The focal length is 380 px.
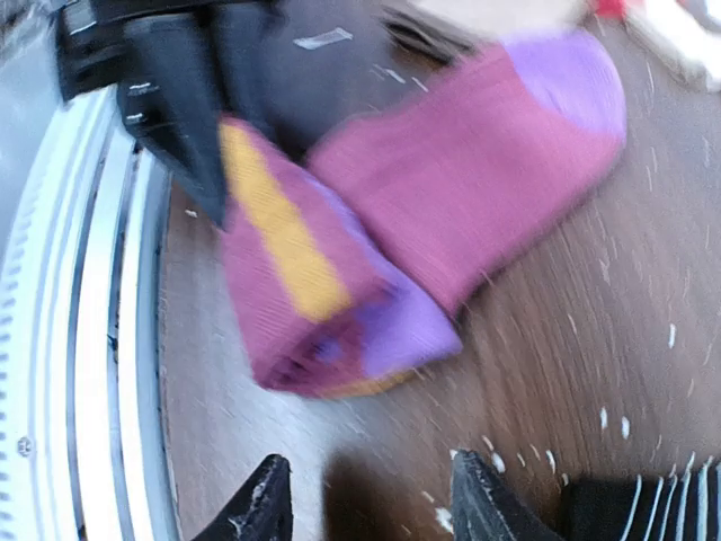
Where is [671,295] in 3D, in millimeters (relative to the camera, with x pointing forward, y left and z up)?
(122, -125, -11)

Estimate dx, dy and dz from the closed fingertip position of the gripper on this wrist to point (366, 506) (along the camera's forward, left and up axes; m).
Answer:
(0.016, 0.001, -0.022)

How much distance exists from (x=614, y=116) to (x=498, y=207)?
7.2cm

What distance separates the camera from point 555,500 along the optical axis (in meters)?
0.100

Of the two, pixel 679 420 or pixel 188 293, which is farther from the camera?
pixel 188 293

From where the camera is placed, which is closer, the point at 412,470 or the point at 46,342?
the point at 412,470

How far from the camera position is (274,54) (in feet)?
0.700

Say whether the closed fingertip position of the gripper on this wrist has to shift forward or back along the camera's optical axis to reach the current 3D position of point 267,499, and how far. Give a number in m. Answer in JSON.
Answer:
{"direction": "back", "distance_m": 0.018}

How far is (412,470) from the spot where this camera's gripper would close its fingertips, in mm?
26

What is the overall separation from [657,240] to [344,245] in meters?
0.135

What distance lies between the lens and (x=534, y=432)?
0.111 m

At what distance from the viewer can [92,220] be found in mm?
175

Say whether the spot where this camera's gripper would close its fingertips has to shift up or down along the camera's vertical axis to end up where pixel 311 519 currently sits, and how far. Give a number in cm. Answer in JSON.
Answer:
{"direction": "down", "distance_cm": 2.8}

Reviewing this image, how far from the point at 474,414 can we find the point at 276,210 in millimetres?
90

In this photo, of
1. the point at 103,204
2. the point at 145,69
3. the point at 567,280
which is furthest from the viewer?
the point at 103,204

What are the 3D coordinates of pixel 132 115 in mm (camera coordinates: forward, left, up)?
(127, 95, 62)

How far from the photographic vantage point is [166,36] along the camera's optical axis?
0.096m

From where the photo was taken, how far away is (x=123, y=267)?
16.0 cm

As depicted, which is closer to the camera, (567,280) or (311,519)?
(311,519)

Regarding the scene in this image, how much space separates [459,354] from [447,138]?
8.5 centimetres

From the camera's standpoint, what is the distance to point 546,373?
11.9 centimetres

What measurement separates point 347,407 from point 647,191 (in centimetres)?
16.1

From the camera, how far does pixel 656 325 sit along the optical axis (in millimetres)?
118

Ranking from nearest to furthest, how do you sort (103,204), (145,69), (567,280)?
(145,69) < (567,280) < (103,204)

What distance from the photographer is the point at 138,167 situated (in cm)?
18.8

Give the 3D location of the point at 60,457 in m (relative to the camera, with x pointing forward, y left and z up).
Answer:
(0.120, 0.138, -0.085)

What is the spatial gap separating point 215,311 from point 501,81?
155mm
